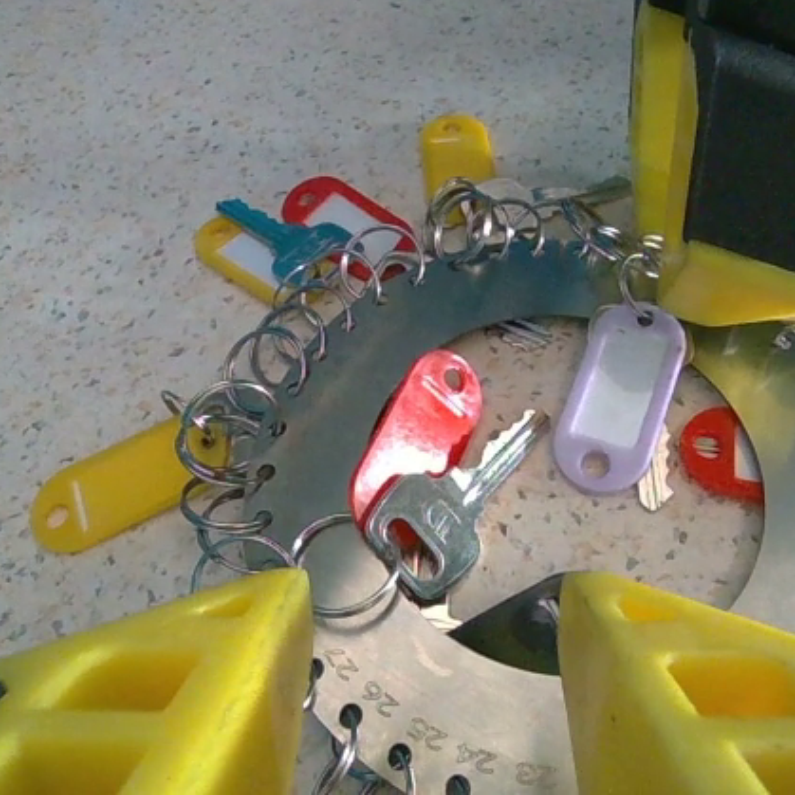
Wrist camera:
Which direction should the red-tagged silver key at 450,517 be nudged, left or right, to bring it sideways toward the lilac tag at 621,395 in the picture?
right
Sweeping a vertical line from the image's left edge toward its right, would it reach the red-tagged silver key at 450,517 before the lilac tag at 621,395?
yes
